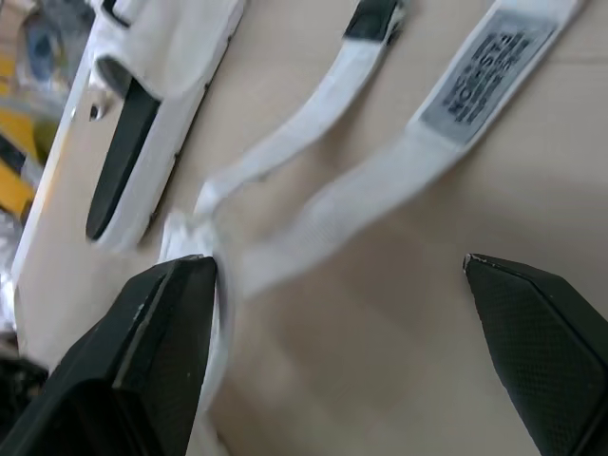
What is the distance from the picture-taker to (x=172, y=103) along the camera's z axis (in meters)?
0.246

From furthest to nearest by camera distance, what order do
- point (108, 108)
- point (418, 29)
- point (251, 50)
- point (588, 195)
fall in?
point (108, 108) > point (251, 50) > point (418, 29) > point (588, 195)

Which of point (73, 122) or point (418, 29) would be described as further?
point (73, 122)

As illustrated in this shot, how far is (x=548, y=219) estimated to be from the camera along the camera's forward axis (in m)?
0.096

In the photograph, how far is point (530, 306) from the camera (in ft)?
0.238

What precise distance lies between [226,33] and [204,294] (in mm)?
223

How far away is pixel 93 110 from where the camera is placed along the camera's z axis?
0.474m

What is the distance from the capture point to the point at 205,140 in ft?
0.836

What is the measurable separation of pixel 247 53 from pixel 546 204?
211mm

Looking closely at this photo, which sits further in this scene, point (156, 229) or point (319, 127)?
point (156, 229)

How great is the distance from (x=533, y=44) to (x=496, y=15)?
0.67 inches

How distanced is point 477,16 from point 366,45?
0.043 metres

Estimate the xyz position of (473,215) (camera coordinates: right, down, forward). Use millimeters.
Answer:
(48, -4, 106)

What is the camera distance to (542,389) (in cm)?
7.0

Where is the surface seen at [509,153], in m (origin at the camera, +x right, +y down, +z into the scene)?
(0.058, -0.021, 0.105)

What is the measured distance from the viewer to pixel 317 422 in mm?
123

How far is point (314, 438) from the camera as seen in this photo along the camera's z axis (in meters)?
0.122

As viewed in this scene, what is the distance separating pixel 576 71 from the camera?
10.0 centimetres

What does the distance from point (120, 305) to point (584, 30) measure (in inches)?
5.23

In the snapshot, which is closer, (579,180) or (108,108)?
(579,180)

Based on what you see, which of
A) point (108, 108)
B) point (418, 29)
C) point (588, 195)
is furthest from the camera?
point (108, 108)

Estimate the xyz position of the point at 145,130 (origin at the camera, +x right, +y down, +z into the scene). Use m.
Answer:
(-0.104, -0.065, 0.244)

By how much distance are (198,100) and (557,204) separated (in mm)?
228
